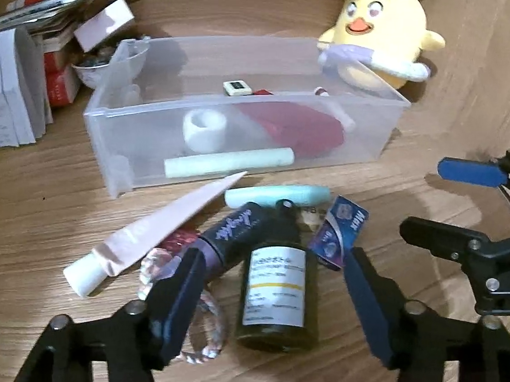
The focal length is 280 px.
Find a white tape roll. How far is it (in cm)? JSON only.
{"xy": [204, 126], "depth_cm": 18.2}
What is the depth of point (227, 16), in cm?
36.2
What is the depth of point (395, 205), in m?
0.235
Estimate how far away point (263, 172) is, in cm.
23.7
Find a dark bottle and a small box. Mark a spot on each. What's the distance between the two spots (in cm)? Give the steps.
Dark bottle: at (279, 293), depth ~ 12.1 cm
Small box: at (337, 234), depth ~ 18.5 cm
Gap across the image ~ 4.3 cm
Depth gap = 18.5 - 12.1 = 6.4 cm
Straight-line distance = sqrt(gap across the image**2 + depth gap**2) = sqrt(4.3**2 + 6.4**2) = 7.7 cm
